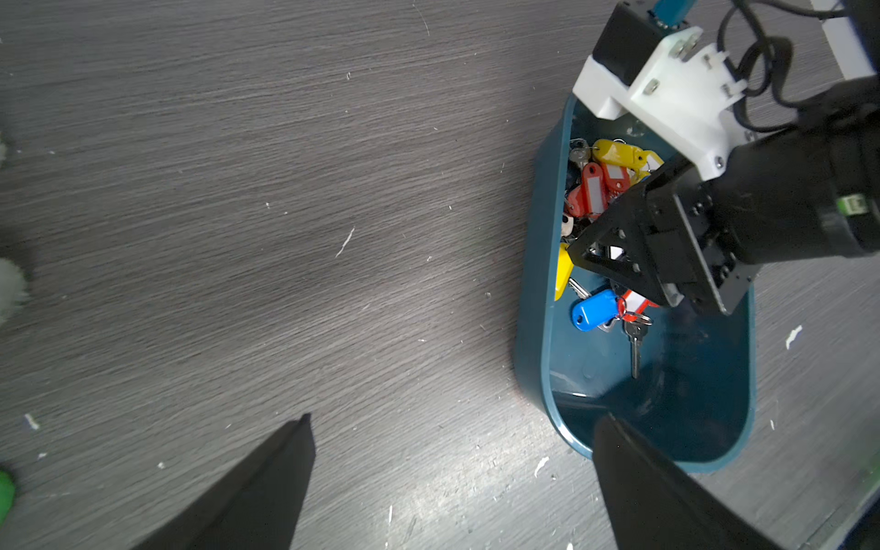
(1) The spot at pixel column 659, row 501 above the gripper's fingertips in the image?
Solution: No.
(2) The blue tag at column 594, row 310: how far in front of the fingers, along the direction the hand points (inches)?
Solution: About 5.8 in, forward only.
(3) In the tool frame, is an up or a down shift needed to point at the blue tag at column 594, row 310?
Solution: Shift down.
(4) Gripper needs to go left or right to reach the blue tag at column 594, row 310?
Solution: Right, that's it.
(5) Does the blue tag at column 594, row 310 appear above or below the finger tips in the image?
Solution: The blue tag at column 594, row 310 appears above the finger tips in the image.
